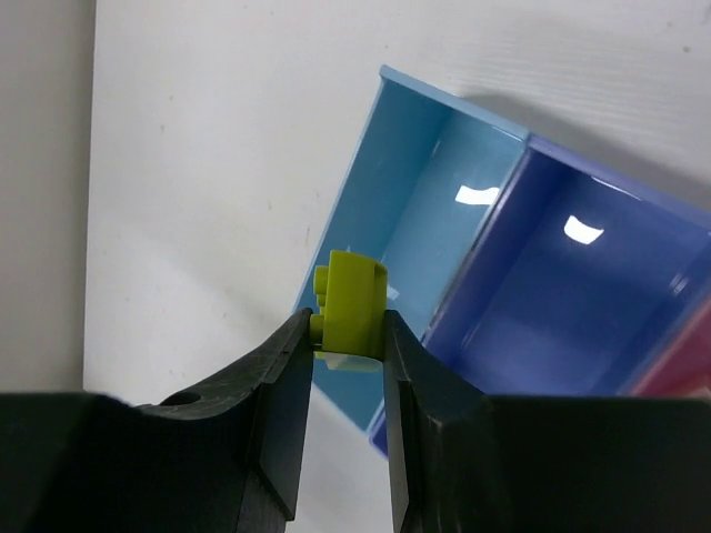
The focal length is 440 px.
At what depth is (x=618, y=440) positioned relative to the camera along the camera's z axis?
0.105ft

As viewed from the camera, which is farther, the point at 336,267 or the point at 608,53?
the point at 608,53

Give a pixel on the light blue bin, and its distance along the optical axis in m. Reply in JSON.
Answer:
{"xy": [428, 189], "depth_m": 0.262}

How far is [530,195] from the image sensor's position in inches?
7.55

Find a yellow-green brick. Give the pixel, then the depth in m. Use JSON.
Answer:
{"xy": [353, 294], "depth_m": 0.135}

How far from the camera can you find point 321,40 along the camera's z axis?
298 millimetres

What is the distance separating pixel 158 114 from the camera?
430mm

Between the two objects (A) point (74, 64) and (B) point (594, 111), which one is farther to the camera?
(A) point (74, 64)

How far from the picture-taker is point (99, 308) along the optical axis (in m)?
0.571

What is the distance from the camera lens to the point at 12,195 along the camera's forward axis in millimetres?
501

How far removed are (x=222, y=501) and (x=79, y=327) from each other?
68.6 centimetres

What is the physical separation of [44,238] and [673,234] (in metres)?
0.647

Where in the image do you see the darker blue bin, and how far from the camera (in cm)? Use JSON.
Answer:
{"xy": [578, 300], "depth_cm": 22.2}

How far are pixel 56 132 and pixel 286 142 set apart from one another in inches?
14.11

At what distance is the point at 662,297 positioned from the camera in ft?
0.655

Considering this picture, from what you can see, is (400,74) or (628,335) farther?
(628,335)

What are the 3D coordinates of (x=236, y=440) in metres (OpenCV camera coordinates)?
(-0.017, 0.024, 0.058)

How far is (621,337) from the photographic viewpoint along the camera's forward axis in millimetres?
212

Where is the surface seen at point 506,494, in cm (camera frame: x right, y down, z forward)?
(1.0, 1.6, 3.0)

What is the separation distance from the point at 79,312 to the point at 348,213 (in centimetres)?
55.7
